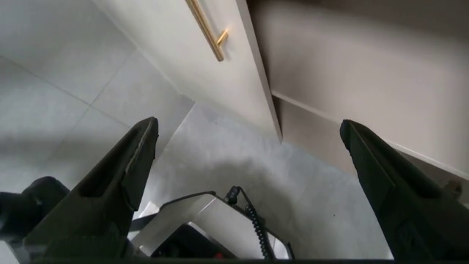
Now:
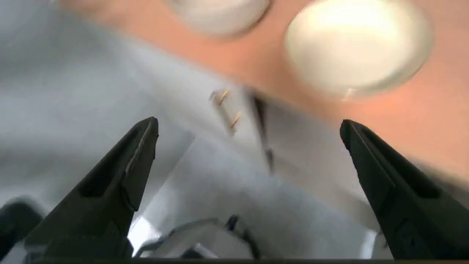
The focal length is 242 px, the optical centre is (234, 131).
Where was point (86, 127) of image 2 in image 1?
[45, 74]
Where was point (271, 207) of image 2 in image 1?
[281, 179]
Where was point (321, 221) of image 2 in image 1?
[341, 194]
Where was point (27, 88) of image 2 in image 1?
out of view
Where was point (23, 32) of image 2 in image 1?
out of view
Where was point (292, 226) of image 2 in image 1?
[307, 199]
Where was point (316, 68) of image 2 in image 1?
out of view
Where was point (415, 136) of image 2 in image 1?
out of view
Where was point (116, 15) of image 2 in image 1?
out of view
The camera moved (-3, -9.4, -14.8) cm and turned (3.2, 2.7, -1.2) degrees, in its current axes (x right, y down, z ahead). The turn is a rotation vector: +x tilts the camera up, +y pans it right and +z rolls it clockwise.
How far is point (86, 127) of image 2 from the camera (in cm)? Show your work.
Match in image 1: (45, 74)
Lens distortion: small
With the camera's turn undone = (45, 74) rotated by (-3.2, -2.7, 1.2) degrees = (30, 82)
Disparity in x = 30 − 86 = -56 px
Pixels from centre = 30 − 234 = -204 px
Depth = (focal length × move right − pixels from centre × move ahead) ÷ disparity = (242 × (-3) − (-204) × (-14.8)) ÷ (-56) = (-726 − 3019.2) ÷ (-56) = -3745.2 ÷ (-56) = 66.9 cm
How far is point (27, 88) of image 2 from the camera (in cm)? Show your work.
Match in image 1: out of view, so can't triangulate
Depth ≈ 52.1 cm
